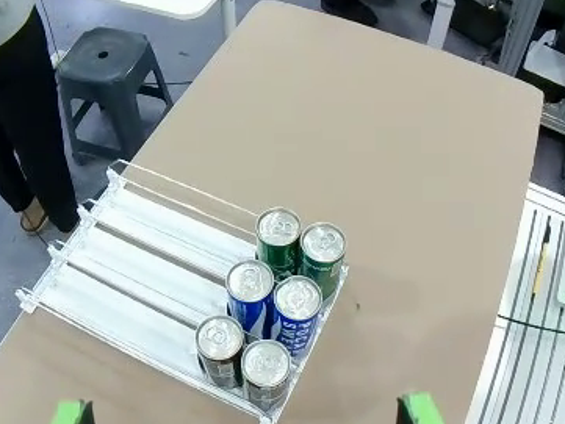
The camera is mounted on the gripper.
Compute the depth of the dispenser near (x=136, y=266) in camera coordinates.
A) 75.3 cm B) 40.7 cm
=> A)
Does the camera see the point at (x=141, y=230) from a shorter distance than the point at (x=7, y=238)?
A) Yes B) No
=> A)
Range to the point at (x=174, y=413)?
A) 507.3 cm B) 255.7 cm C) 128.9 cm D) 65.0 cm
=> D)
Please compute the straight-line distance between the point at (x=299, y=129) and the dispenser near (x=136, y=266).
A) 91.7 cm B) 56.3 cm C) 21.2 cm D) 34.6 cm
=> D)
